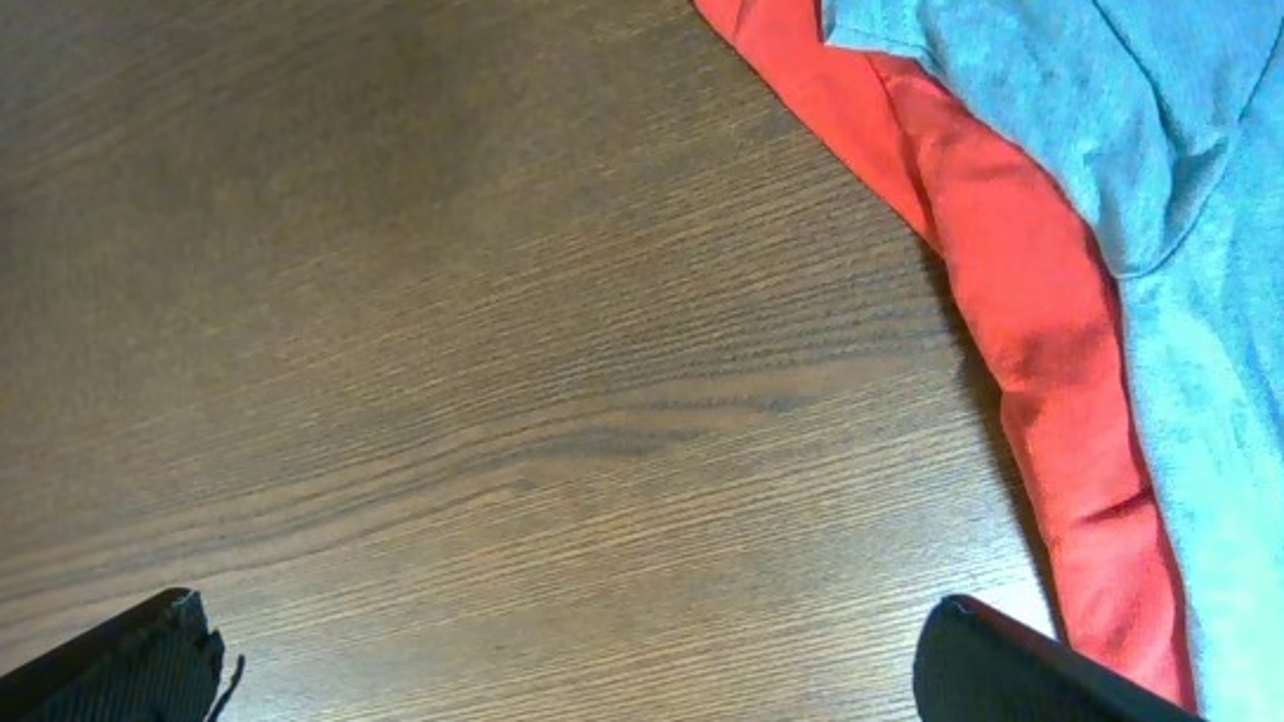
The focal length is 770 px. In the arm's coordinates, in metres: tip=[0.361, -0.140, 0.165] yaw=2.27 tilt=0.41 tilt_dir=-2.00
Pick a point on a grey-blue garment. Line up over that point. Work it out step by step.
Grey-blue garment: pixel (1138, 93)
Going straight down, the gripper lands at: (657, 423)
Offset right in the image ≈ 0.132 m
Offset up in the image ≈ 0.099 m
Image right, in the arm's axes = (cos(yaw), sin(yaw)) = (cos(2.27), sin(2.27)) = (-0.644, 0.765)
Image up, in the arm's axes = (-sin(yaw), cos(yaw)) = (-0.765, -0.644)
Move = offset right × image right + offset up × image up = 0.132 × (-0.644, 0.765) + 0.099 × (-0.765, -0.644) = (-0.161, 0.037) m
New position = tip + move = (0.361, -0.140) + (-0.161, 0.037) = (0.200, -0.103) m
Distance to move = √((-0.161)² + 0.037²) = 0.165 m
Already lined up (within 0.02 m)? 0.165 ≥ 0.02, so no
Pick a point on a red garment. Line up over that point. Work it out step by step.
Red garment: pixel (997, 284)
Going straight down, the gripper lands at: (657, 423)
Offset right in the image ≈ 0.101 m
Offset up in the image ≈ 0.047 m
Image right, in the arm's axes = (cos(yaw), sin(yaw)) = (cos(2.27), sin(2.27)) = (-0.644, 0.765)
Image up, in the arm's axes = (-sin(yaw), cos(yaw)) = (-0.765, -0.644)
Move = offset right × image right + offset up × image up = 0.101 × (-0.644, 0.765) + 0.047 × (-0.765, -0.644) = (-0.101, 0.047) m
New position = tip + move = (0.361, -0.140) + (-0.101, 0.047) = (0.260, -0.093) m
Distance to move = √((-0.101)² + 0.047²) = 0.111 m
Already lined up (within 0.02 m)? 0.111 ≥ 0.02, so no
